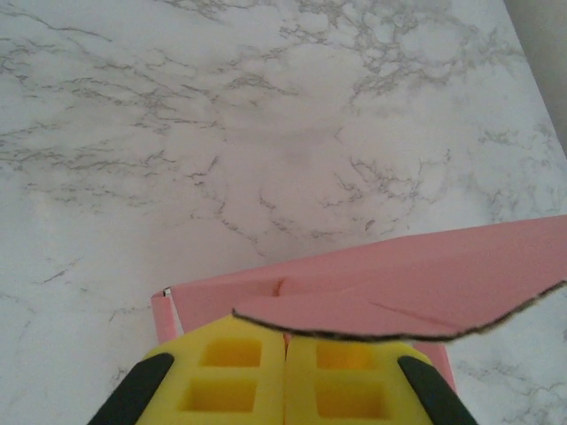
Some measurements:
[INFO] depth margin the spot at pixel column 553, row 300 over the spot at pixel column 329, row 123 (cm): 10.2
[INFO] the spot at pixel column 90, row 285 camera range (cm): 20.7
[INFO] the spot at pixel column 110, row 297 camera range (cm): 21.0
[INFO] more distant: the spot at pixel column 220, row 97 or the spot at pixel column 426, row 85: spot at pixel column 426, row 85
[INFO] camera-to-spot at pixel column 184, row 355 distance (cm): 6.4
